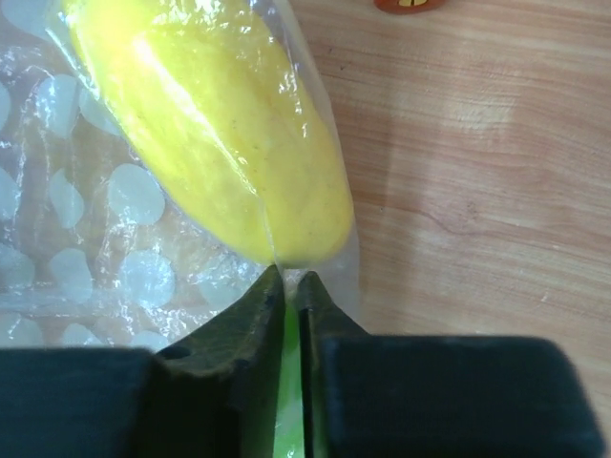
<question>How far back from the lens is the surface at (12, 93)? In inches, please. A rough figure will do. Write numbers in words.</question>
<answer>Seven inches.</answer>
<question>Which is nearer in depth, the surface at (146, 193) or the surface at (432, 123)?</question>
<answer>The surface at (432, 123).</answer>
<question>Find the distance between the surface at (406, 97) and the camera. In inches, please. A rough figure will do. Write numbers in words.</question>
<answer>Six inches.</answer>
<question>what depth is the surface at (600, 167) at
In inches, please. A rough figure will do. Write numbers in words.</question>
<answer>Six inches.</answer>
